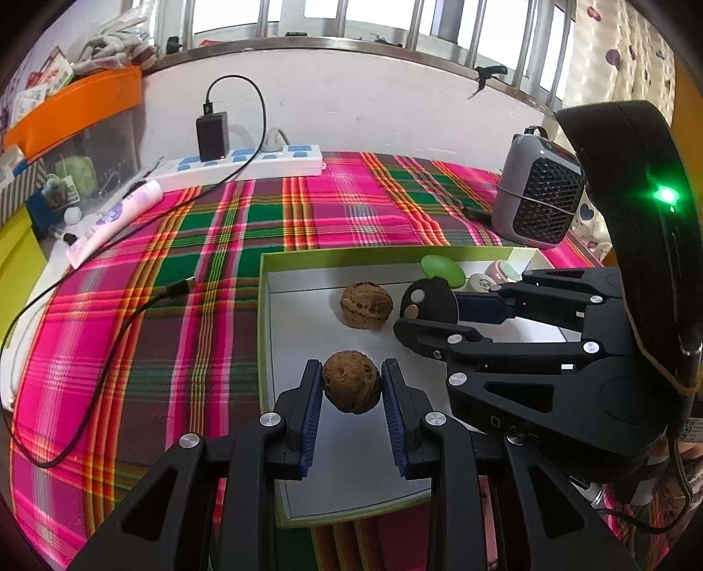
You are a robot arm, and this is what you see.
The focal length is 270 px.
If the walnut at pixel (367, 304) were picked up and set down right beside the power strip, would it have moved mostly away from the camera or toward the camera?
away from the camera
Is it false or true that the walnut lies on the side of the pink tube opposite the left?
true
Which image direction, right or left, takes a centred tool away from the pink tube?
right
